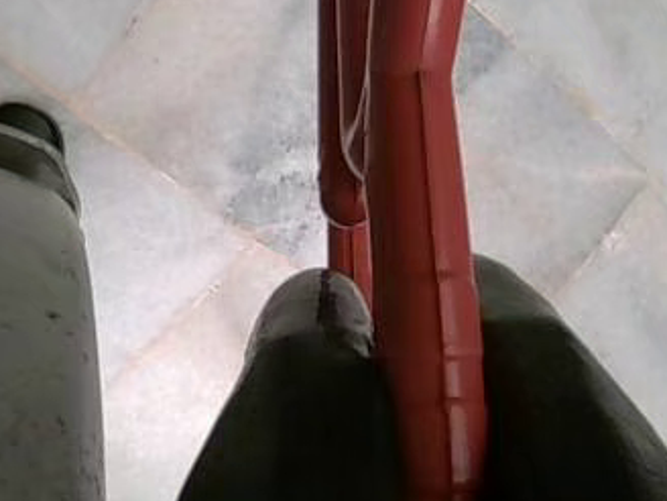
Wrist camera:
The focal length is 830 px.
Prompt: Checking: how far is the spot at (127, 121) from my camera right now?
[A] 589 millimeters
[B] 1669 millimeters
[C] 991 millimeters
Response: [A]

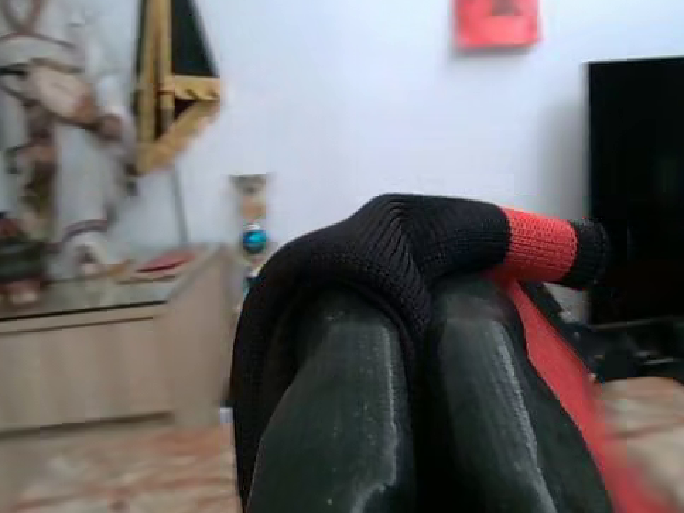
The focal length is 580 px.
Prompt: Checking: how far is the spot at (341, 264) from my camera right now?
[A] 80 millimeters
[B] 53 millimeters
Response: [A]

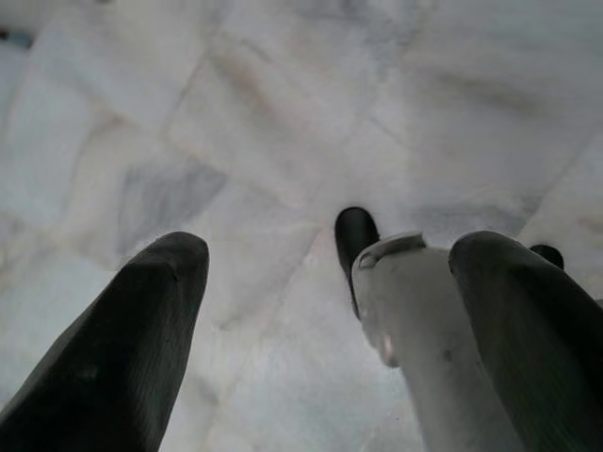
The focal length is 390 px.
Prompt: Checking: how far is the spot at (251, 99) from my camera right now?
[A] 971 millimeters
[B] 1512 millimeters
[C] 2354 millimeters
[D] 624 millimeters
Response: [D]

